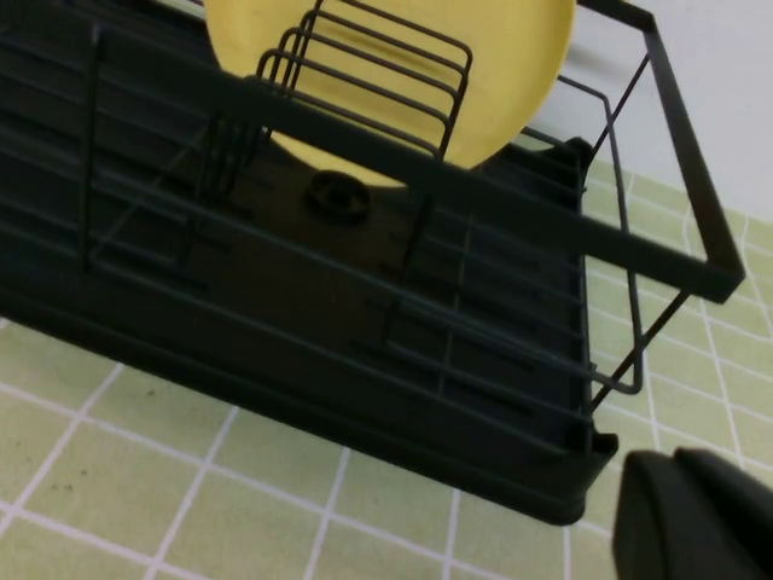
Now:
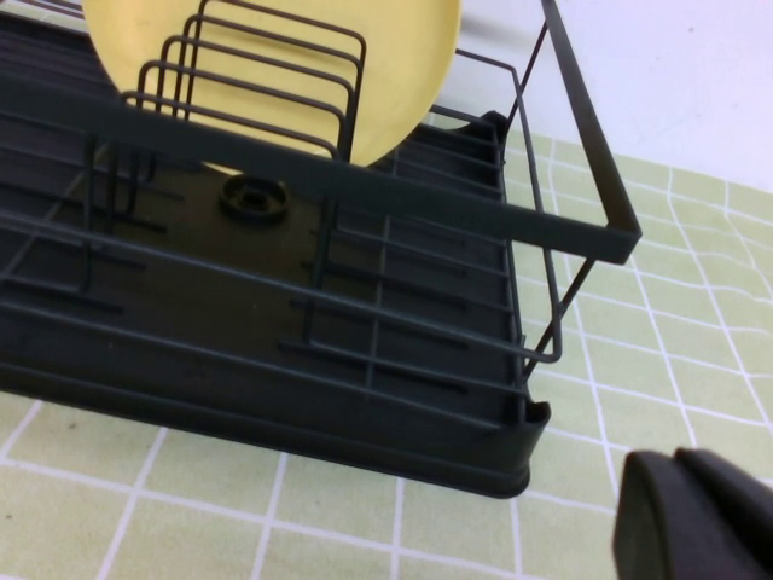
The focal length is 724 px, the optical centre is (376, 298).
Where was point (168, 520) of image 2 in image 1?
[233, 497]
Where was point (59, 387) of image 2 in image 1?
[143, 353]
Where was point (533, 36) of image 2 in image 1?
[631, 67]
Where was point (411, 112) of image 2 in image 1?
[504, 129]
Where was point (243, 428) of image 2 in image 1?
[311, 418]
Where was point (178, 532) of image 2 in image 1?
[241, 510]
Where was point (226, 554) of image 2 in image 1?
[285, 538]
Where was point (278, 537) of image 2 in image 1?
[335, 530]
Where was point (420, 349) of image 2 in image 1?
[488, 365]
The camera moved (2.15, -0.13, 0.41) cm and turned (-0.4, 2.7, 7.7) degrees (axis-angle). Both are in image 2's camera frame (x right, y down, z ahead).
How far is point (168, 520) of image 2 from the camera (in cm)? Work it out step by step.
Match in image 1: (233, 497)
Lens distortion: small
Corrected for the turn = (233, 497) rotated by (0.4, -2.7, -7.7) degrees = (226, 513)
Parallax in x = 226 - 168 = 58 px
Pixels from centre = 226 - 376 = -150 px
Depth = (focal length · move right - pixels from centre · move ahead) / parallax = (724 · 2.15 - (-150) · 0.41) / 58 = (1556.6 - (-61.5)) / 58 = 1618.1 / 58 = 27.9 cm
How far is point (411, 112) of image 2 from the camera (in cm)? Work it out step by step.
Match in image 1: (504, 129)
Lens distortion: small
Corrected for the turn = (504, 129) rotated by (0.4, -2.7, -7.7) degrees = (445, 111)
Parallax in x = 445 - 411 = 34 px
Pixels from centre = 445 - 376 = 69 px
Depth = (focal length · move right - pixels from centre · move ahead) / parallax = (724 · 2.15 - 69 · 0.41) / 34 = (1556.6 - 28.29) / 34 = 1528.31 / 34 = 45.0 cm
